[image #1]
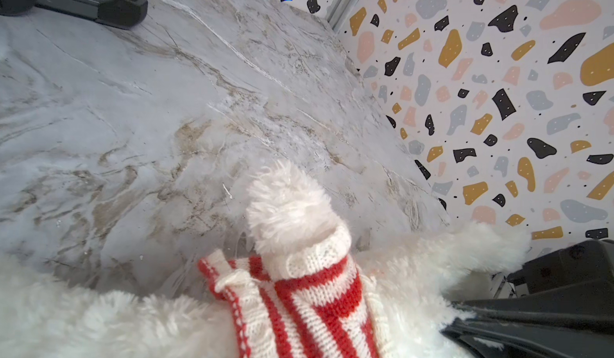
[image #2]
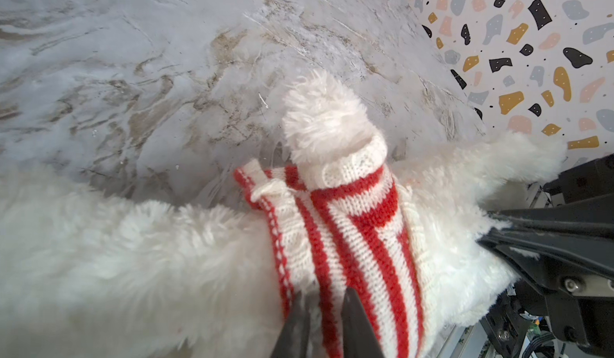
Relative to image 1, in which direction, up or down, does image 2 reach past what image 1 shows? Down
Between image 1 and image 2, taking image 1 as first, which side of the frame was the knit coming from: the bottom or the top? The bottom
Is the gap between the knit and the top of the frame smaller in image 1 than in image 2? No
